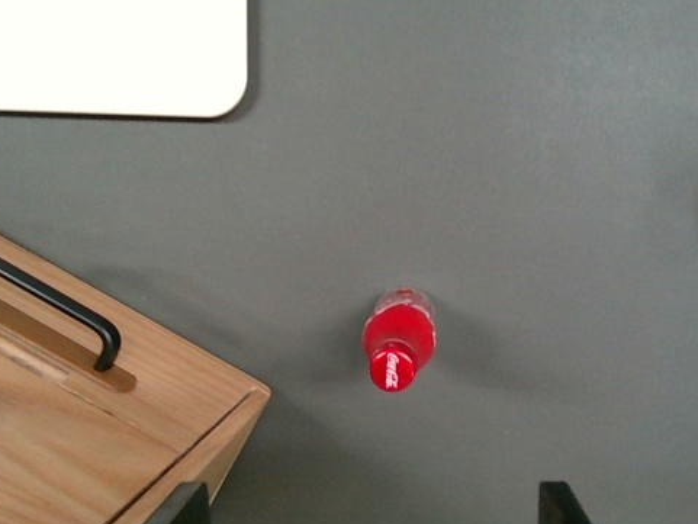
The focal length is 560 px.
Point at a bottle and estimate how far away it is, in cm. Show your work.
Location: (401, 325)
Endpoints: (363, 340), (434, 340)
Size in the image = 434 - 363 = 71 px
Actual size ~ 5.2 cm
Depth = focal length * actual size / size in the image = 560 * 5.2 / 71 = 41.0 cm
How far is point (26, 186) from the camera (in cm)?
49.5
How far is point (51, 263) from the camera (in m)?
0.50
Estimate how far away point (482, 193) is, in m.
0.49
